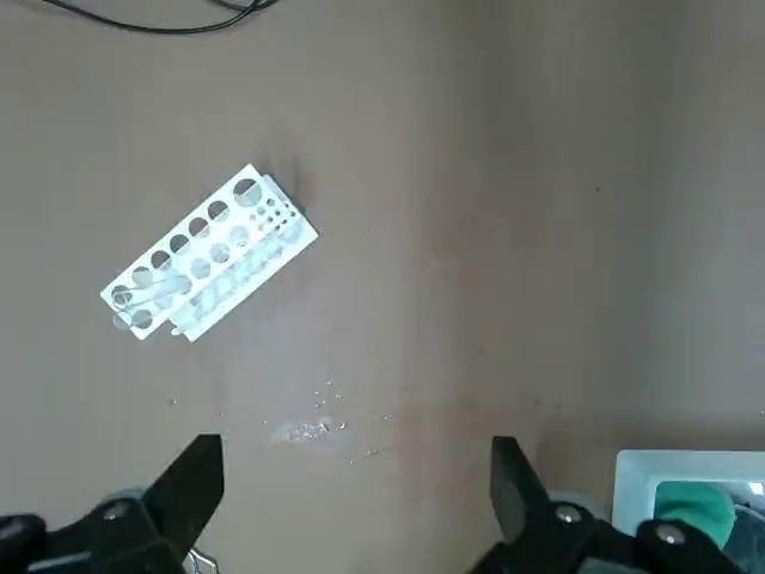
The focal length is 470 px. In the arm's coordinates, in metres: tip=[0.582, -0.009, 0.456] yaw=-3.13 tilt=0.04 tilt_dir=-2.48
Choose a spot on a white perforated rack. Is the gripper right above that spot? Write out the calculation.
White perforated rack: at (240, 236)
Going straight down, the gripper lands at: (373, 296)
Offset right in the picture ≈ -0.142 m
Offset up in the picture ≈ 0.077 m
Picture right, in the arm's axes = (cos(yaw), sin(yaw)) = (cos(-3.13), sin(-3.13)) = (-1.000, -0.012)
Picture up, in the arm's axes = (-sin(yaw), cos(yaw)) = (0.012, -1.000)
Move = offset right × picture right + offset up × picture up = -0.142 × (-1.000, -0.012) + 0.077 × (0.012, -1.000) = (0.143, -0.075) m
Target = tip + move = (0.582, -0.009) + (0.143, -0.075) = (0.725, -0.084) m
Length of the move = √(0.143² + (-0.075)²) = 0.161 m
Lined up (within 0.02 m)? 0.161 ≥ 0.02, so no
